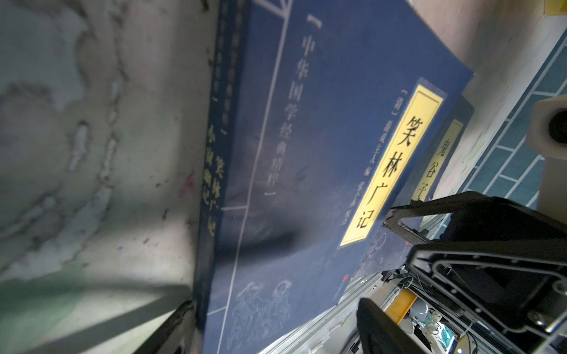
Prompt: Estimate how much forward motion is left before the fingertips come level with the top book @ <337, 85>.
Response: 12 mm.

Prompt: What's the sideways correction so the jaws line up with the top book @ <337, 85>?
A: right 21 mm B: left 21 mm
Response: A

